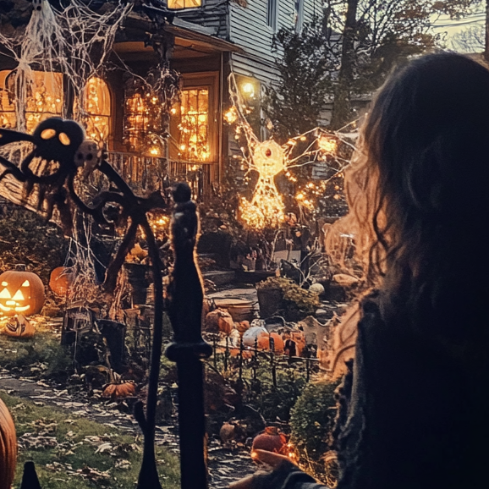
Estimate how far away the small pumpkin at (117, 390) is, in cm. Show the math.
Edge pixels: (102, 392), (136, 388)
Actual span ≈ 32.0 cm
Span in the image = √((136 - 102)² + (392 - 388)²) = 34 px
Focal length ≈ 660 px
Distance from the camera = focal length × actual span / span in the image = 660 × 32.0 / 34 = 621.2 cm
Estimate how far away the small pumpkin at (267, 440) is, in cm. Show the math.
Edge pixels: (251, 442), (287, 442)
Actual span ≈ 24.8 cm
Span in the image = 287 - 251 = 36 px
Distance from the camera = focal length × actual span / span in the image = 660 × 24.8 / 36 = 454.7 cm
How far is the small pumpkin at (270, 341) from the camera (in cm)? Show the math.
Edge pixels: (256, 342), (284, 342)
Actual span ≈ 28.9 cm
Span in the image = 284 - 256 = 28 px
Distance from the camera = focal length × actual span / span in the image = 660 × 28.9 / 28 = 681.2 cm
